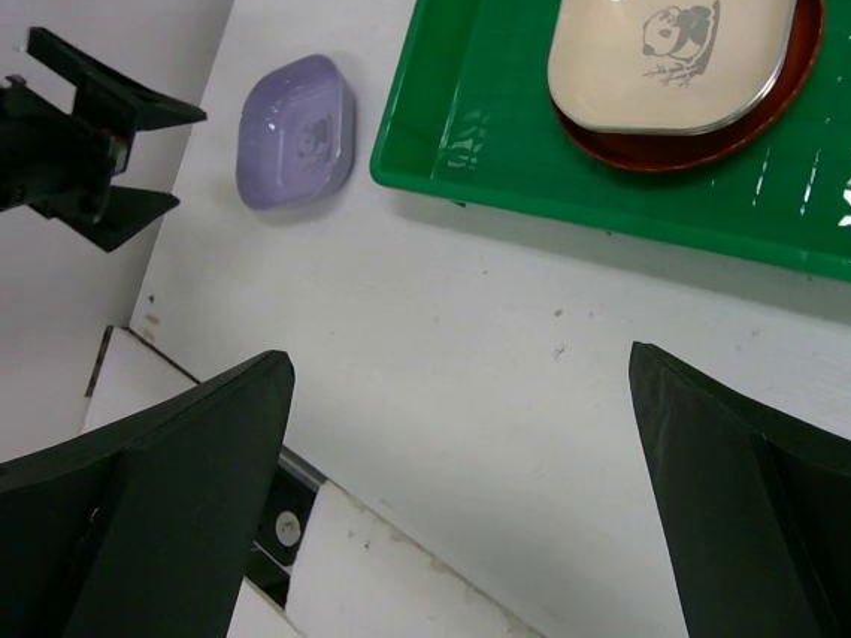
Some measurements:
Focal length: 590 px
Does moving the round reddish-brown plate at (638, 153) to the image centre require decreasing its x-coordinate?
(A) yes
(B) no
(A)
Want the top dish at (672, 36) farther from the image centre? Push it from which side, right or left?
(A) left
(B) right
(A)
